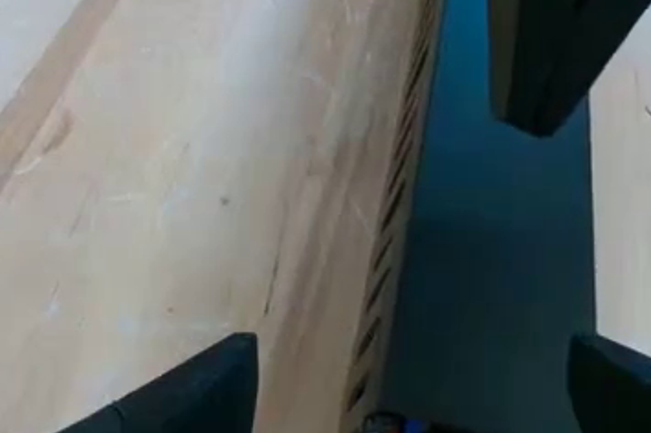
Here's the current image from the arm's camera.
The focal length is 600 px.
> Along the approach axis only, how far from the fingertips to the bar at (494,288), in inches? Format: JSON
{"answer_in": 1.3}
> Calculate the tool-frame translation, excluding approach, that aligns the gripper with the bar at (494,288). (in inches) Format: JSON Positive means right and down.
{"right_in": 1.0, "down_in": 0.0}
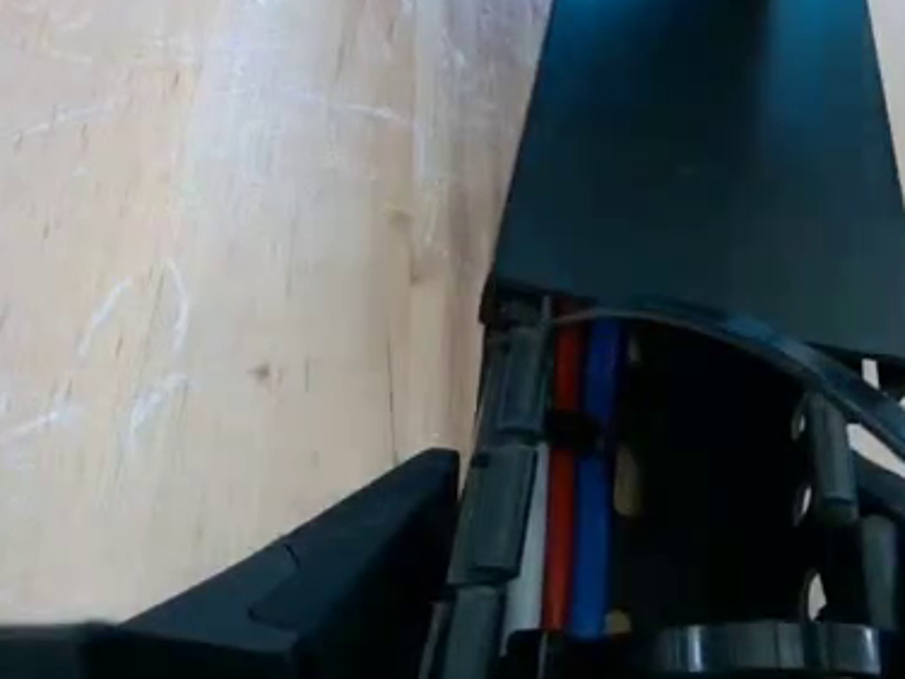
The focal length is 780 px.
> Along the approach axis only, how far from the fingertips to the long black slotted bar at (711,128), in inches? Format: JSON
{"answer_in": 1.7}
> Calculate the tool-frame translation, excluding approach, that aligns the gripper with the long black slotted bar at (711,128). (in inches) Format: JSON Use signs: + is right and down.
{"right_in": 0.6, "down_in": -1.8}
